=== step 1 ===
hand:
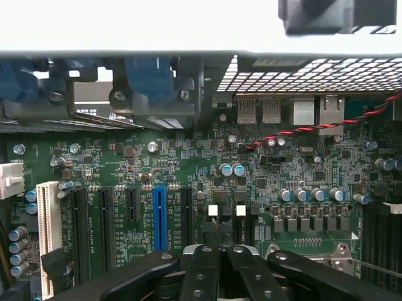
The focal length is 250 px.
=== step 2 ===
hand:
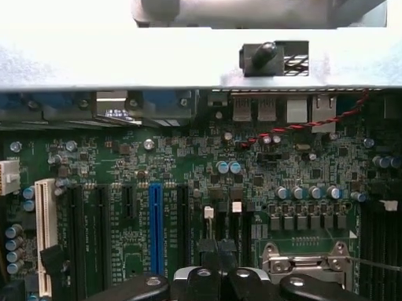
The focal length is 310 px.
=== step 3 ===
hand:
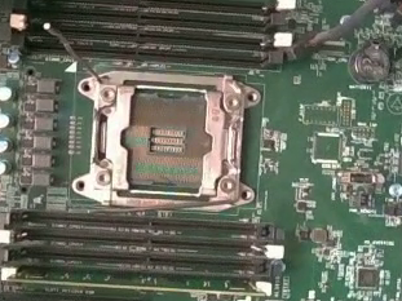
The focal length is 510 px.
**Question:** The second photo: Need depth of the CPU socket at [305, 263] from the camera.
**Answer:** 0.241m

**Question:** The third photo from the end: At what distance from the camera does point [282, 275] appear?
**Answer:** 0.094m

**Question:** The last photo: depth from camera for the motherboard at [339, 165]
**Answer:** 0.303m

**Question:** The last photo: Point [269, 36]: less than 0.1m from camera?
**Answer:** no

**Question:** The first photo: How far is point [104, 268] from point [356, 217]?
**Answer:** 0.203m

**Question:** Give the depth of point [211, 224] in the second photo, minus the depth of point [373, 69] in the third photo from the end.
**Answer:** 0.131m

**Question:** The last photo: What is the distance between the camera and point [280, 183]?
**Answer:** 0.299m

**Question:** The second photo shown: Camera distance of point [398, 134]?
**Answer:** 0.245m

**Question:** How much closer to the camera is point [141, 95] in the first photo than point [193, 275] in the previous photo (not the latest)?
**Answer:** 0.026m

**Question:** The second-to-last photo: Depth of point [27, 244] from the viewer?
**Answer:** 0.237m

